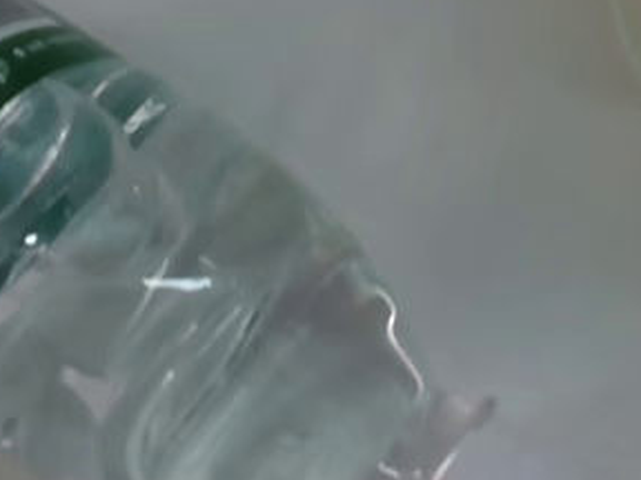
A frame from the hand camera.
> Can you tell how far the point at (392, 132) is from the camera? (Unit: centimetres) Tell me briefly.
The z-distance from the camera to the point at (392, 132) is 25.8 centimetres.
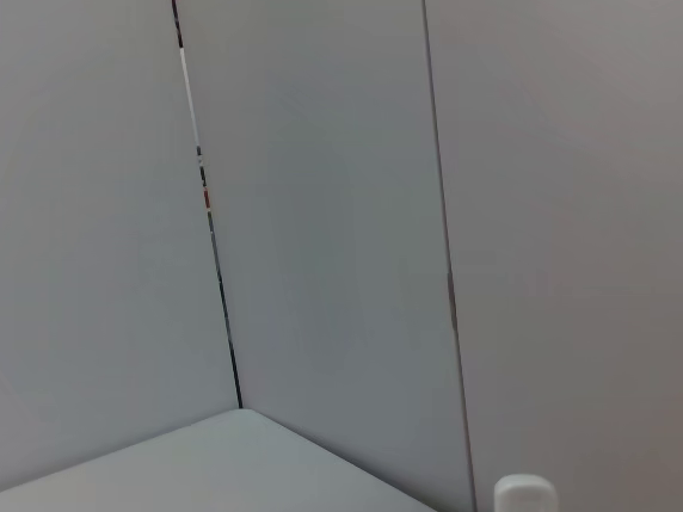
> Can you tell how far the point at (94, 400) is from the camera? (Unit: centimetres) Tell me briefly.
The z-distance from the camera to the point at (94, 400) is 83.2 centimetres.
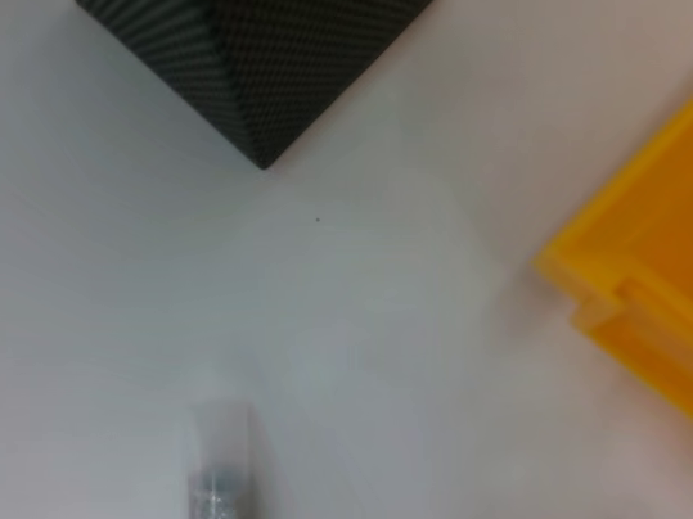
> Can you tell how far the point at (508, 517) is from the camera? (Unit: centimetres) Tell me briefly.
The z-distance from the camera to the point at (508, 517) is 19.0 centimetres.
